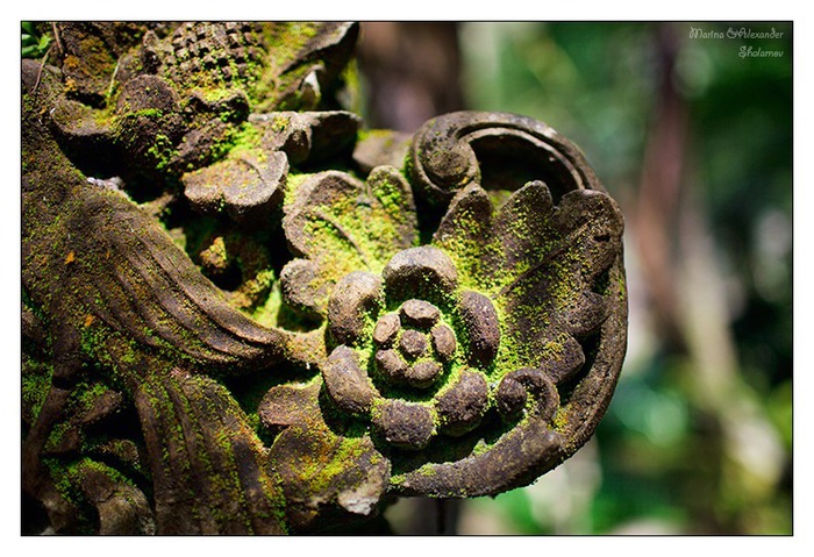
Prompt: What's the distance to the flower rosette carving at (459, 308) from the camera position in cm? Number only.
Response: 58.1

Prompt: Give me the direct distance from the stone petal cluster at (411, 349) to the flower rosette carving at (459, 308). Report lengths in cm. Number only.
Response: 4.3

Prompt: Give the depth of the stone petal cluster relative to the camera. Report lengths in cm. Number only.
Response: 56.4

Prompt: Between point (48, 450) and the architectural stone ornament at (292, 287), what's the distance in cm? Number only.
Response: 18.1

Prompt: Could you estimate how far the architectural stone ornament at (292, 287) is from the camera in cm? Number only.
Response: 59.3

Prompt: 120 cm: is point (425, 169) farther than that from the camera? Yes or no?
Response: no

